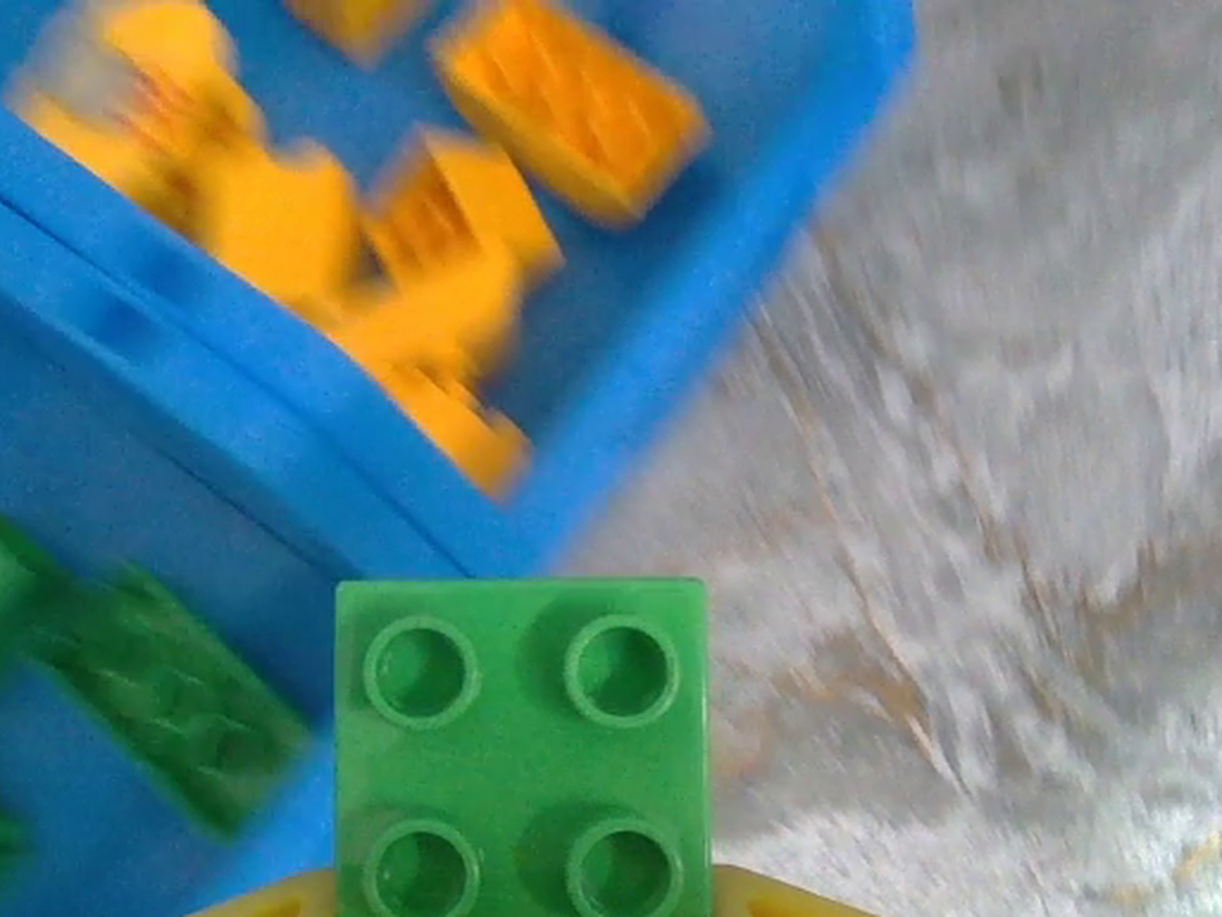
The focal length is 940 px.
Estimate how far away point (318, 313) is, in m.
0.218
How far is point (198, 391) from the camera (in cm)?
13.1
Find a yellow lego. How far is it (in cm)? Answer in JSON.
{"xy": [591, 117], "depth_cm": 23.4}
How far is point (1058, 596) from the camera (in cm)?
23.5
